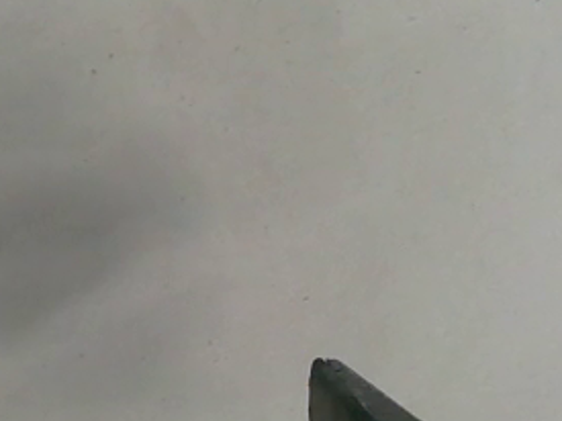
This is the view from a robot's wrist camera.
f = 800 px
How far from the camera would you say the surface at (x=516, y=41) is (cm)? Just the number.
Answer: 20.7
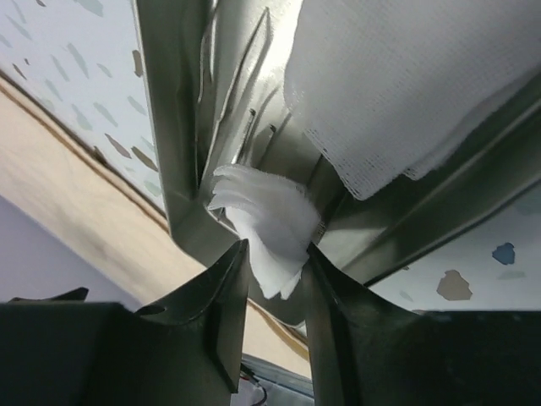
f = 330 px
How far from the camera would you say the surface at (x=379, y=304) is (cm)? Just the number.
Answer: 7.9
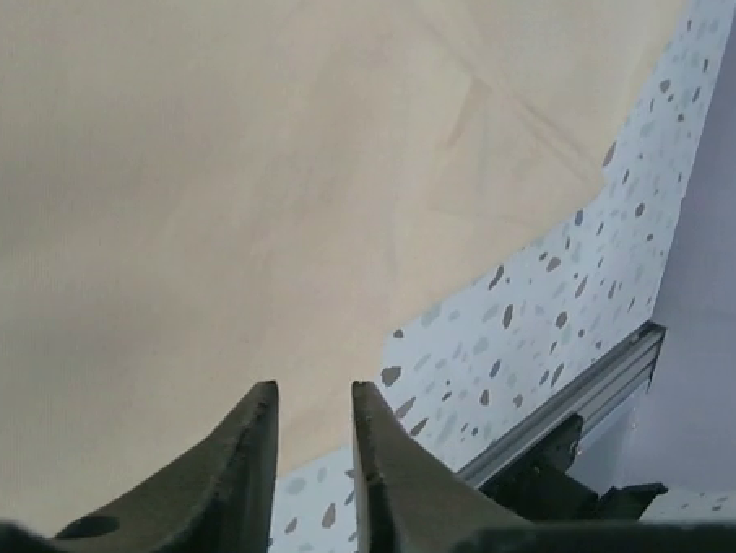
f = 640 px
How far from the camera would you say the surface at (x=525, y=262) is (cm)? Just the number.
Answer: 47.0
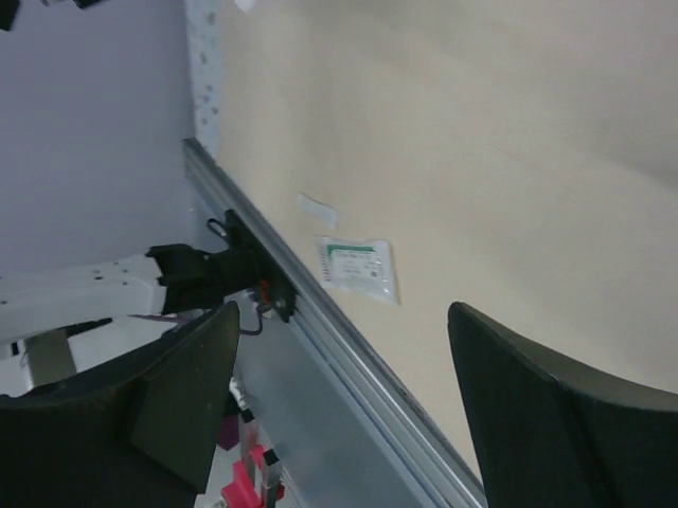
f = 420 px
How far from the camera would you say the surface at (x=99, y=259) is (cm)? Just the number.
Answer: 78.9
